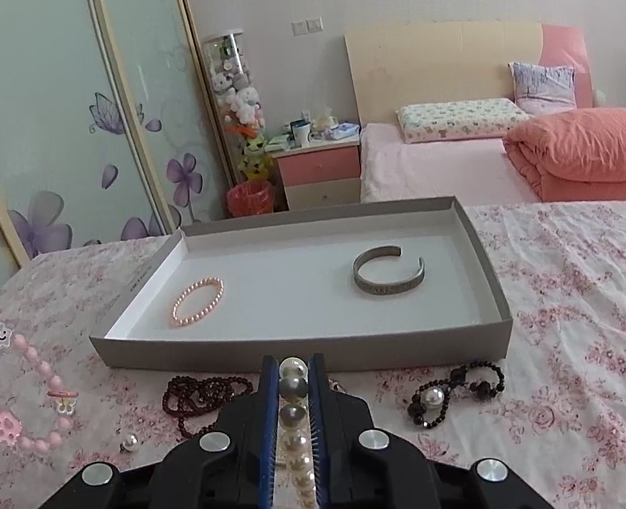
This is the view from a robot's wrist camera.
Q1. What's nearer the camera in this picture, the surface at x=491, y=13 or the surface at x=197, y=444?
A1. That would be the surface at x=197, y=444.

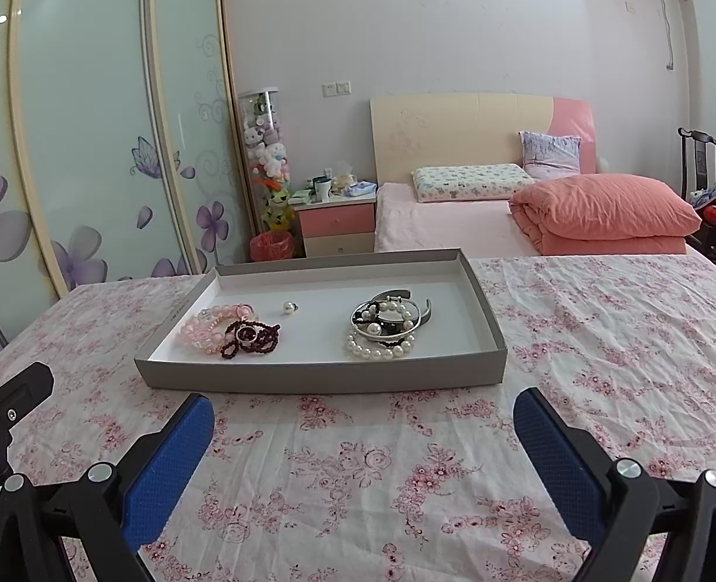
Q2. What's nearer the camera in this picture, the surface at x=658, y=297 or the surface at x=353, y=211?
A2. That would be the surface at x=658, y=297.

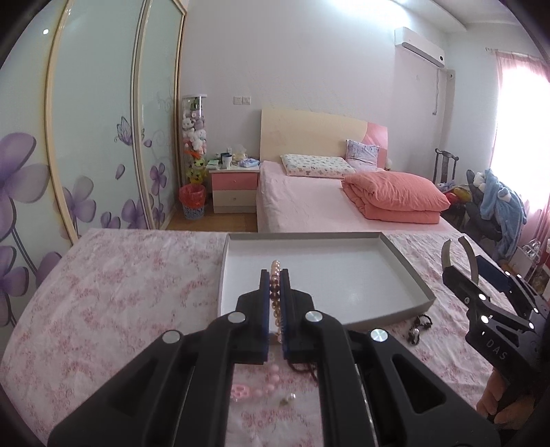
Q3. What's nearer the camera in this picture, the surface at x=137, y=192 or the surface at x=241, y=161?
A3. That would be the surface at x=137, y=192.

